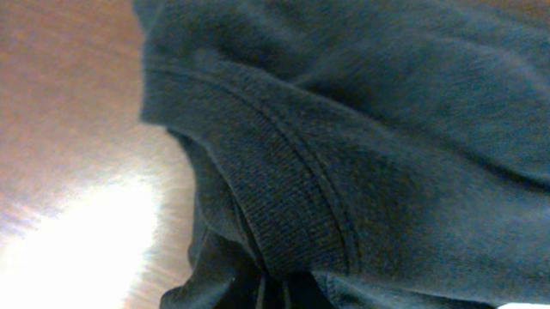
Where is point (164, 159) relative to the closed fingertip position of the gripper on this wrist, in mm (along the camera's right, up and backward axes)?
(-79, 31, -110)

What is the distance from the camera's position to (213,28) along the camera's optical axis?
0.632 ft

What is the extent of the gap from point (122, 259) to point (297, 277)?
21.1cm

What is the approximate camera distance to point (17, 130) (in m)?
0.241

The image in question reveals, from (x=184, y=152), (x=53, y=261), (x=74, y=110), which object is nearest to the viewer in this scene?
(x=184, y=152)

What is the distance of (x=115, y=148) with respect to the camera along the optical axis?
0.707 ft

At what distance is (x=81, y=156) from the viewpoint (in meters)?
0.225

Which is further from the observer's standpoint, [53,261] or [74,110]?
[53,261]

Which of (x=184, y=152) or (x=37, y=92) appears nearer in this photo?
(x=184, y=152)

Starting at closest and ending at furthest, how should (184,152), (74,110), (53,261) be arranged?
(184,152)
(74,110)
(53,261)

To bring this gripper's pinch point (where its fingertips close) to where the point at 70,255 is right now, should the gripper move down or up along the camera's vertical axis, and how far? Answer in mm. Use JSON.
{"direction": "down", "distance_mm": 53}

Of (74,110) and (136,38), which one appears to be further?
(74,110)

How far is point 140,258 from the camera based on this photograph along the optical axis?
0.720 ft

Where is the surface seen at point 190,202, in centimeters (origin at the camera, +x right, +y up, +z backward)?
(-6.0, -3.5, -20.2)

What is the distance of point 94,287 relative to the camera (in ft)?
0.772

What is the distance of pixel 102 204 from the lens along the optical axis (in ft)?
0.736

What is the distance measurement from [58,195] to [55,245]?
1.81 inches

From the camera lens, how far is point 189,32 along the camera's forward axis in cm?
19.5

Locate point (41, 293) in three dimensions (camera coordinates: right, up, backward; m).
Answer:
(-0.211, -0.129, -0.253)

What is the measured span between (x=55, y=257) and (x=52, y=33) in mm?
190

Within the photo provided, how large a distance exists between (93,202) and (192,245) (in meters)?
0.095

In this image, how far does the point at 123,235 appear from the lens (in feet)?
0.727

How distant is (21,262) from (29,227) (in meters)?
0.037

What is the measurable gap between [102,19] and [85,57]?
0.106 ft

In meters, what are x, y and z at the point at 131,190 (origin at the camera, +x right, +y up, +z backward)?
(-0.109, -0.028, -0.215)

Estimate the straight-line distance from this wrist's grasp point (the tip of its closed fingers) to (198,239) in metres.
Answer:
0.123
